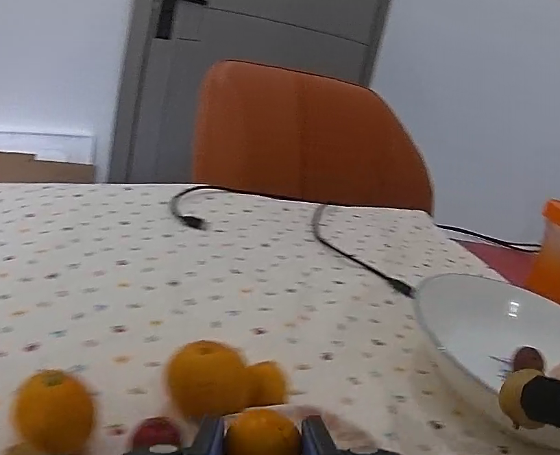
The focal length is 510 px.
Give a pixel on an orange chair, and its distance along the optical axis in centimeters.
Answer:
[312, 138], 82.6 centimeters

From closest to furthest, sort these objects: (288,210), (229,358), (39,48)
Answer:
(229,358) < (288,210) < (39,48)

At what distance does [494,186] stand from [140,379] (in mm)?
1221

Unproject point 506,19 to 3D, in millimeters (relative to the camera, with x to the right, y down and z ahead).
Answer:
(619, -598, 1239)

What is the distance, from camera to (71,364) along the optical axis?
25.8cm

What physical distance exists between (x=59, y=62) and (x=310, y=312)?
153.2cm

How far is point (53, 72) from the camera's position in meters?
1.550

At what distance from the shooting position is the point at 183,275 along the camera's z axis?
0.383 meters

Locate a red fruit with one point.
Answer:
[155, 434]

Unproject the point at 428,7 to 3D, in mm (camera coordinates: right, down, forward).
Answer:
(500, -768, 1585)

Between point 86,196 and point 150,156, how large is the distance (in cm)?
129.8

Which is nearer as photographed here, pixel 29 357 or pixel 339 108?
pixel 29 357

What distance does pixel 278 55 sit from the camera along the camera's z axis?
176.8 centimetres

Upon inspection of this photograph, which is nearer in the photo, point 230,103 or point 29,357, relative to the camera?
point 29,357

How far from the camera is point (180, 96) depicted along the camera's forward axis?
1.713 meters

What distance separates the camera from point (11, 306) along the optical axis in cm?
29.5

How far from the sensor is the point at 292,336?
33.3 cm

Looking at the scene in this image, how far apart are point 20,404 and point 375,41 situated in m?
1.906

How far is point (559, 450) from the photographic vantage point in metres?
0.272
